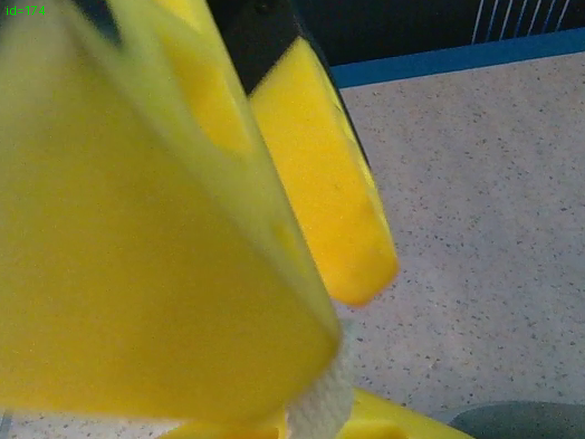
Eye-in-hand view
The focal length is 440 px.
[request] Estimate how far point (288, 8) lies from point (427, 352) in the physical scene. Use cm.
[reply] 26.4
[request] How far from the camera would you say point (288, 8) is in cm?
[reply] 11.1
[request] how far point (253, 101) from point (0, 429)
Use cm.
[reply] 32.7
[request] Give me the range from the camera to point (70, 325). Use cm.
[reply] 3.3
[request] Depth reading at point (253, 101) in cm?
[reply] 11.3
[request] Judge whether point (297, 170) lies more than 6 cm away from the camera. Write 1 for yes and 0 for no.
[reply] 1
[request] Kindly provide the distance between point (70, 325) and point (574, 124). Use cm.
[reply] 51.7
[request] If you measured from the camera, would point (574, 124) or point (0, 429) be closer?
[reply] point (0, 429)
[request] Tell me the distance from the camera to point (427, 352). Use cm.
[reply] 30.7
